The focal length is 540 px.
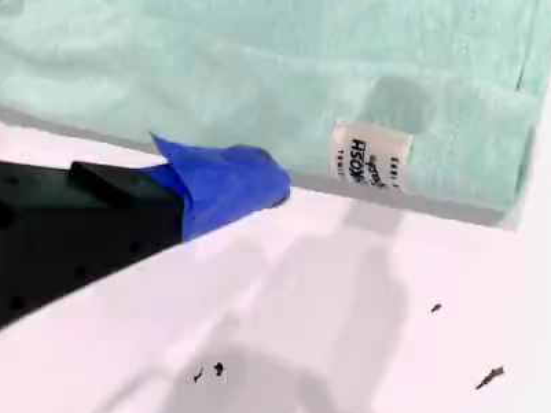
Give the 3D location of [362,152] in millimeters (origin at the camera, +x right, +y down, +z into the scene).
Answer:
(19, -12, 117)

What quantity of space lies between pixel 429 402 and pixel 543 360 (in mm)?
24

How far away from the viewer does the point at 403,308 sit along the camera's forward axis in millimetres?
113

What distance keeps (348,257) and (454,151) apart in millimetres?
33

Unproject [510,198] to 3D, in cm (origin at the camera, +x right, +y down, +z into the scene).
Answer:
(4.5, -0.2, 10.2)

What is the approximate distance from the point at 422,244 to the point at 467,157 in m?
0.020

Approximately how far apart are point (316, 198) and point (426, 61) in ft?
0.132

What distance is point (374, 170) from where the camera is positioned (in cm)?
11.7

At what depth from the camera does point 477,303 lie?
104 millimetres

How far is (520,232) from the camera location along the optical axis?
0.102m

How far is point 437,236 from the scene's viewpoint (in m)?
0.111

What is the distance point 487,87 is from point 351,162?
0.106 ft

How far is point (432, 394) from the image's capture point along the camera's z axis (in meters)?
0.106

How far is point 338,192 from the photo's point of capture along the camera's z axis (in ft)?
0.418

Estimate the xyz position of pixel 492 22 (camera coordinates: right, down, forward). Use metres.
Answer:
(0.046, -0.039, 0.112)

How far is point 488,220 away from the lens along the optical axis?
0.348 feet

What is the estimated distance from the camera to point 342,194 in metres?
0.127

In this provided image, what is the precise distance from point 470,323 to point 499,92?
47 mm
